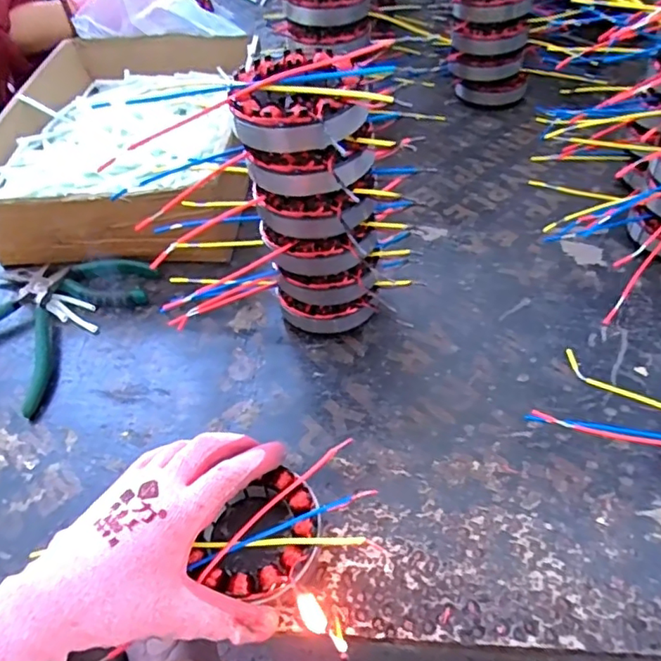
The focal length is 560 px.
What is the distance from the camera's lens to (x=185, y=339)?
0.478 m

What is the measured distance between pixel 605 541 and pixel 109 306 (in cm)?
43.5

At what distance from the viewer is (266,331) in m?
0.479

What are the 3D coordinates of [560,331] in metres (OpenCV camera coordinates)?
(0.186, 0.001, 0.451)

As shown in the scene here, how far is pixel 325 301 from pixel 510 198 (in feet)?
0.838

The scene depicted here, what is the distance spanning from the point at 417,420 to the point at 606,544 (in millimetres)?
142

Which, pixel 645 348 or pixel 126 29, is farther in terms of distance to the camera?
pixel 126 29

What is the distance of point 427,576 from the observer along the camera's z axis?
1.110 feet

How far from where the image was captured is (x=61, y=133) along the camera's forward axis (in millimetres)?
589

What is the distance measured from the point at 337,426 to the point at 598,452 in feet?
0.596

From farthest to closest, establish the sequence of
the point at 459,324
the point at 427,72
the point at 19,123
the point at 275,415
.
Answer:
1. the point at 427,72
2. the point at 19,123
3. the point at 459,324
4. the point at 275,415

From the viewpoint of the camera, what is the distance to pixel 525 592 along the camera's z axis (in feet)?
1.074

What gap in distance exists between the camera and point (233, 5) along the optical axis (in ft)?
3.152

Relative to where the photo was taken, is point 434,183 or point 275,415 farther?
point 434,183

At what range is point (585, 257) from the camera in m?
0.505

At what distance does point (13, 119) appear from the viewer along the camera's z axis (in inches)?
22.52

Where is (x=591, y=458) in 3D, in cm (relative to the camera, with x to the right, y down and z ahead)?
(17.8, 8.7, 37.9)

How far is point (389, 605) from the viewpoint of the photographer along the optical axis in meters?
0.330

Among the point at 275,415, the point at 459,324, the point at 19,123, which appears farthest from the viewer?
the point at 19,123

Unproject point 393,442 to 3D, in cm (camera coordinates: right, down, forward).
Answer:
(4.5, 8.1, 40.0)

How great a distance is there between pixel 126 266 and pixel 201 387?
0.171m

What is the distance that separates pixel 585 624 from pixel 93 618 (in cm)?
26.4

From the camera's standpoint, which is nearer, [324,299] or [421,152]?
[324,299]
